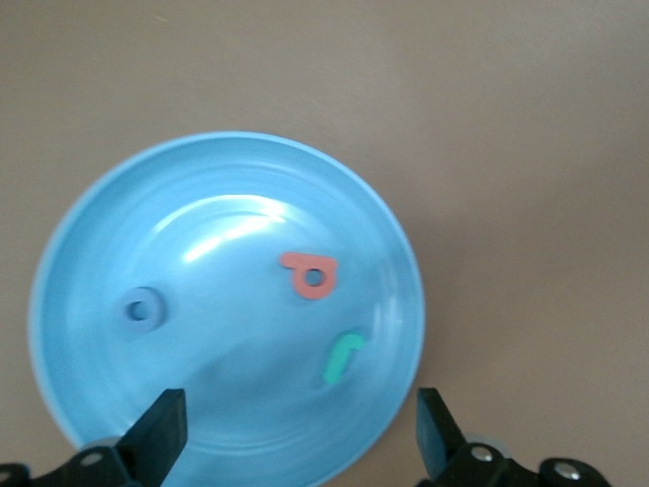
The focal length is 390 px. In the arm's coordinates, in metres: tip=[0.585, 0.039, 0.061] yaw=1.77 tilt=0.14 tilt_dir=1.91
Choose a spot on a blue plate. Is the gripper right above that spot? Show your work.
Blue plate: at (223, 203)
Going straight down, the gripper lands at: (295, 348)
Offset right in the image ≈ -0.037 m
Offset up in the image ≈ 0.084 m
Image right, in the arm's axes = (cos(yaw), sin(yaw)) = (cos(1.77), sin(1.77)) = (-0.198, 0.980)
Image up, in the arm's axes = (-sin(yaw), cos(yaw)) = (-0.980, -0.198)
Move = offset right × image right + offset up × image up = -0.037 × (-0.198, 0.980) + 0.084 × (-0.980, -0.198) = (-0.075, -0.053) m
Target = tip + move = (0.585, 0.039) + (-0.075, -0.053) = (0.510, -0.014) m
Distance to move = √((-0.075)² + (-0.053)²) = 0.092 m
Lined up (within 0.02 m)? 0.092 ≥ 0.02, so no
